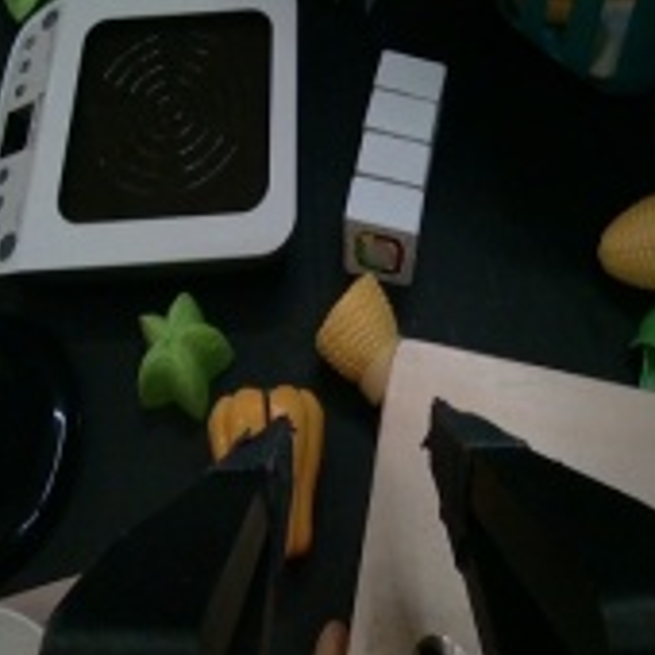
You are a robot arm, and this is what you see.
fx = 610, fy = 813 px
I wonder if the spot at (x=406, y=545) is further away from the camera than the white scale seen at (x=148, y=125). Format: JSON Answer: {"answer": false}
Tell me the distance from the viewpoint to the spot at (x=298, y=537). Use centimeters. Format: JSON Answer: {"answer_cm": 25.2}
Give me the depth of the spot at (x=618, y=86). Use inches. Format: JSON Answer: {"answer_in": 13.6}
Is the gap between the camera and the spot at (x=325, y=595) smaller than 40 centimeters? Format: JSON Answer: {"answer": true}
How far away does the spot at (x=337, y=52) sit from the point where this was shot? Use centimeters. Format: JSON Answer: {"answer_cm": 38.5}
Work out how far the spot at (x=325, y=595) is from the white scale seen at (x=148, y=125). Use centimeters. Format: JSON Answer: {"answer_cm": 21.0}
